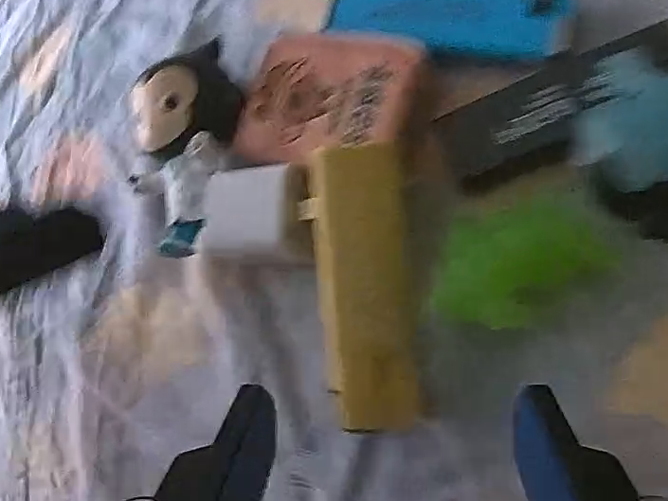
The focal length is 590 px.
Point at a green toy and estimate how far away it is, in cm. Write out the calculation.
Position in the image: (514, 259)
Opposite edges: (434, 287), (604, 243)
Span in the image = √((604 − 434)² + (287 − 243)²) = 176 px
True span ≈ 4.5 cm
Distance from the camera = focal length × true span ÷ span in the image = 590 × 4.5 ÷ 176 = 15.1 cm
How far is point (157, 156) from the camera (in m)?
0.182
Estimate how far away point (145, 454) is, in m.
0.196
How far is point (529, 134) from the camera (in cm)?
15.3
